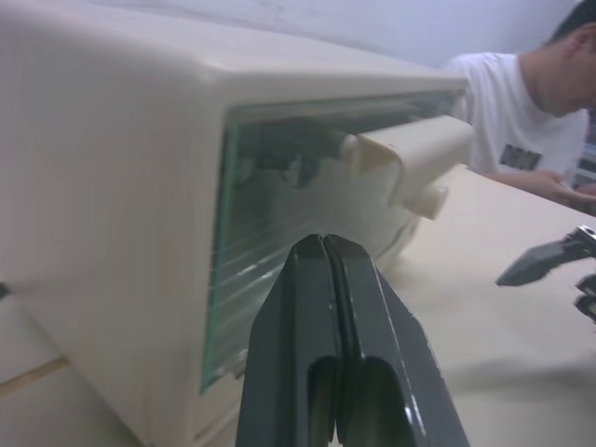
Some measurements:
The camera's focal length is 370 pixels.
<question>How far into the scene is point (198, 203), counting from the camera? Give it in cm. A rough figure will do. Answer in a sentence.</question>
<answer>The depth is 9 centimetres.</answer>
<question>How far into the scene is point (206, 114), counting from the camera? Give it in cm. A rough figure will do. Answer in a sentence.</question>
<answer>The depth is 9 centimetres.</answer>
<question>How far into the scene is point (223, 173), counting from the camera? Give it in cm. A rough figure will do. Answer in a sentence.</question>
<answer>The depth is 10 centimetres.</answer>
